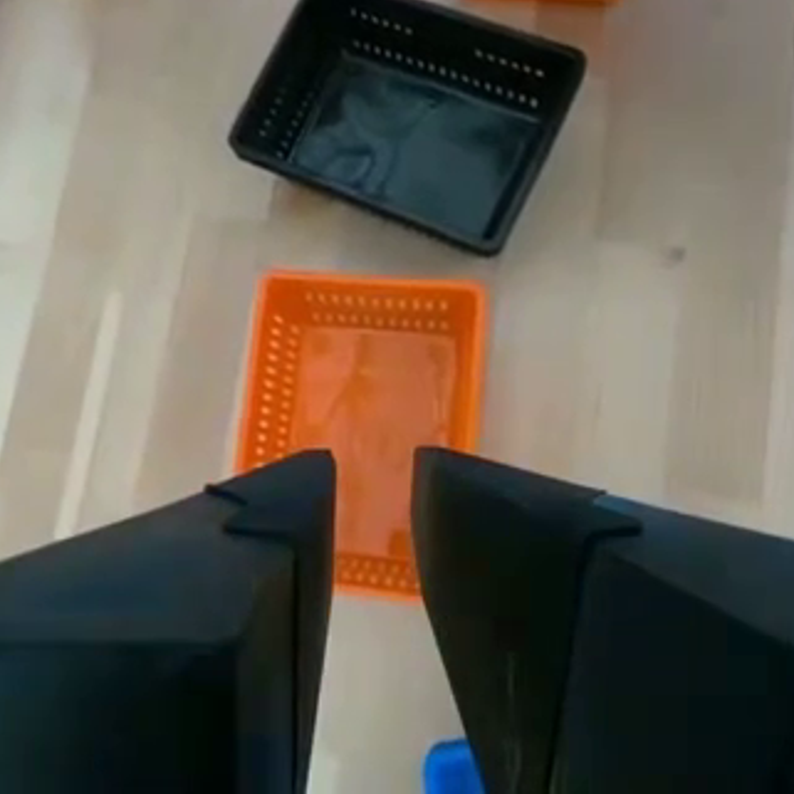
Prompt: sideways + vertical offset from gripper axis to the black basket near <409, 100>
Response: Right 5.5 centimeters; up 3.7 centimeters

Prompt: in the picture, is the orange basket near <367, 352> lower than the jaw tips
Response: No

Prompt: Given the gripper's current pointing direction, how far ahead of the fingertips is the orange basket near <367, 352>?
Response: 34.6 centimeters

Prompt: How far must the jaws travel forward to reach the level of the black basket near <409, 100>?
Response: 40.7 centimeters

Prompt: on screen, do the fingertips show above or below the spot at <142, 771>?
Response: Above

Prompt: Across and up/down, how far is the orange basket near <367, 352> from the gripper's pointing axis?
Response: Right 2.9 centimeters; down 10.2 centimeters

